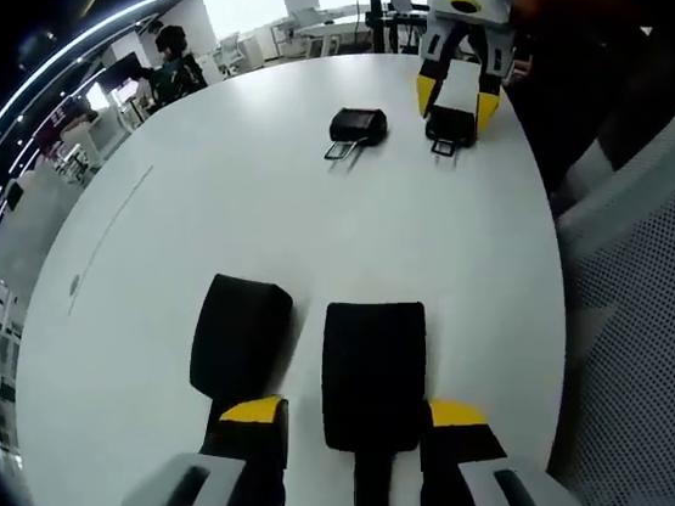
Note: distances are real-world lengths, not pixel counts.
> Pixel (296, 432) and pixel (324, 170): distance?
209 mm
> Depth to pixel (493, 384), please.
113 mm
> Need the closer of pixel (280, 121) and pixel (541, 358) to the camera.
Pixel (541, 358)
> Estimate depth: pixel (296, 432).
120 mm
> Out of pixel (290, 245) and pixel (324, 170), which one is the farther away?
Pixel (324, 170)
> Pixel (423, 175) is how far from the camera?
205 mm
